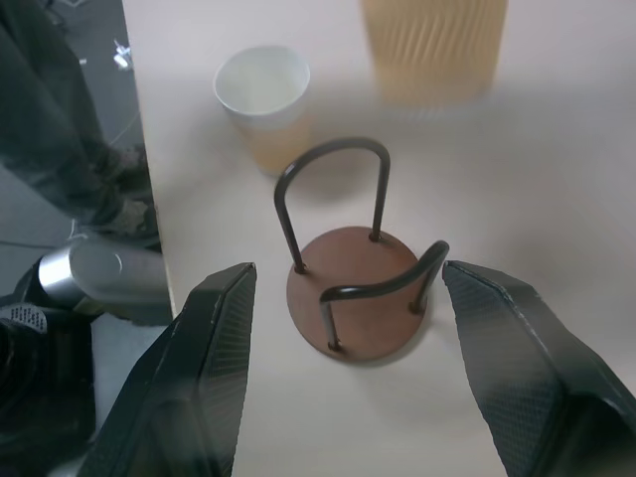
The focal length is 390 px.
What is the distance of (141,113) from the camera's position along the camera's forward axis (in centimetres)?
40.1

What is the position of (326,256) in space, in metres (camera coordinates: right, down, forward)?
(0.011, 0.014, 0.307)

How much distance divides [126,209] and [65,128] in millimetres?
288

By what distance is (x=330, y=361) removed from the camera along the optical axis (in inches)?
10.91

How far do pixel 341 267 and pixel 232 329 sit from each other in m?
0.228

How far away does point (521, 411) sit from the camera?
0.068 m

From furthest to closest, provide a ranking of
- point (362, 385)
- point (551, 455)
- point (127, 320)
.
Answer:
point (127, 320) → point (362, 385) → point (551, 455)

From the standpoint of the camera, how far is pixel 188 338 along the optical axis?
6.7 cm

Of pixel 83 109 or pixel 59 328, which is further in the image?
pixel 83 109

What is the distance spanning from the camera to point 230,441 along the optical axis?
0.237ft

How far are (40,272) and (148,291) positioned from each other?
119 millimetres

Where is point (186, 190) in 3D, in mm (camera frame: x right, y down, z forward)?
(-115, -44, 357)

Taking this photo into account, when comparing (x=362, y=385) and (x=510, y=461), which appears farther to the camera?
(x=362, y=385)

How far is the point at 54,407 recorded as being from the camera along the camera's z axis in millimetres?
383

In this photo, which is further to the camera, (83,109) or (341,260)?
(83,109)

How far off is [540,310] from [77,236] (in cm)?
132.3

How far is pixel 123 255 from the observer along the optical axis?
18.83 inches

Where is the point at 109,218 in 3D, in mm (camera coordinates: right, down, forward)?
(-555, -56, 1064)

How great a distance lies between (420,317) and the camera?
0.930 ft

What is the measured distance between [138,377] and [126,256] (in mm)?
463

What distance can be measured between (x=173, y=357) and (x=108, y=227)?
1.168m

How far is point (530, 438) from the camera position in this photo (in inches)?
2.59

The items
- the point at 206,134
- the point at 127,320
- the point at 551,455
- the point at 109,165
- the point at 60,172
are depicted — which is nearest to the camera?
the point at 551,455
